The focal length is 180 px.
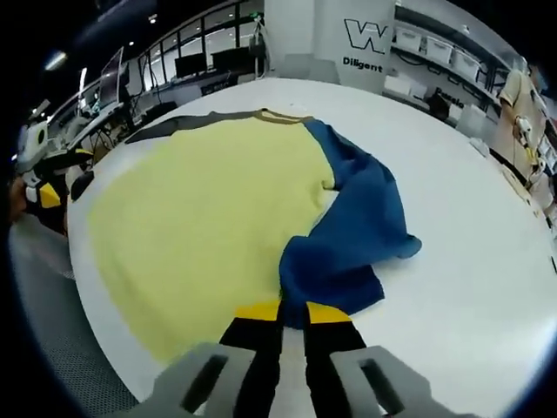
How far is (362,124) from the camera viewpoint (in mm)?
358

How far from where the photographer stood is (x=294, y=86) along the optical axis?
0.657 meters

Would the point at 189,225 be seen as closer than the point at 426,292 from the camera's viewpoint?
No

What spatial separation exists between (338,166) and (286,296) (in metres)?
0.174

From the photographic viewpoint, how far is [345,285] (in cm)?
13.0

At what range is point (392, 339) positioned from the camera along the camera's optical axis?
0.102m

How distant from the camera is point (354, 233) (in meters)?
0.155

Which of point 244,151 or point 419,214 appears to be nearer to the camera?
point 419,214

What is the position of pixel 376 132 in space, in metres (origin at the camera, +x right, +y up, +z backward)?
(0.188, 0.184, -0.333)

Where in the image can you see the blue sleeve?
(348, 236)

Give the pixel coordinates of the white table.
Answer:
[470, 209]

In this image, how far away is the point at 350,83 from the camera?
1.863 metres

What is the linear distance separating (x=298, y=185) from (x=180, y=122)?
413 millimetres

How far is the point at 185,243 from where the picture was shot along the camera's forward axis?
156 mm

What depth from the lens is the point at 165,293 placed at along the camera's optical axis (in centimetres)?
12.2

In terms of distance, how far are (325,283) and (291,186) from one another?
11.5 cm

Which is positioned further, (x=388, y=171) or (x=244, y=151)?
(x=244, y=151)

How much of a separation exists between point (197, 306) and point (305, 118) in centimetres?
37.0

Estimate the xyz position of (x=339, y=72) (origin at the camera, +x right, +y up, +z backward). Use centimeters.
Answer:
(67.6, 194.1, -180.9)

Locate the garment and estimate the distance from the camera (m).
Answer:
[191,217], 0.176 m
